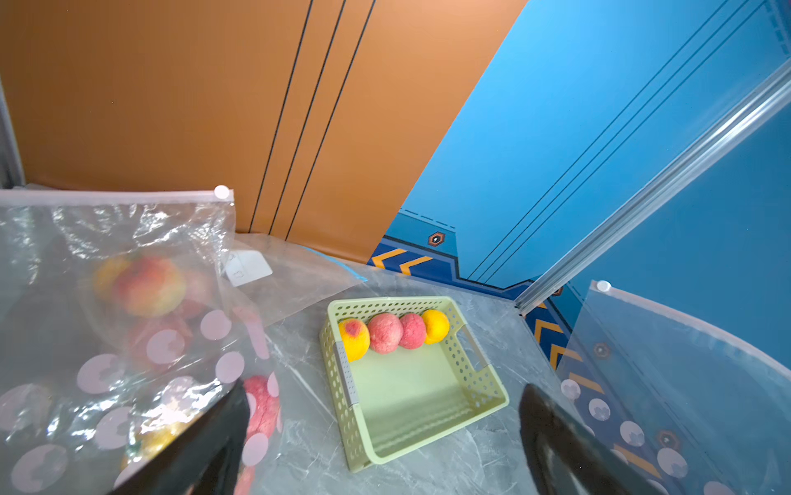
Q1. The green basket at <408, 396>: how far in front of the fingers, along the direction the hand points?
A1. 25.2 cm.

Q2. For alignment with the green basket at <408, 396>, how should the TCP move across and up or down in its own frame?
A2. 3.6 cm right and 34.9 cm down.

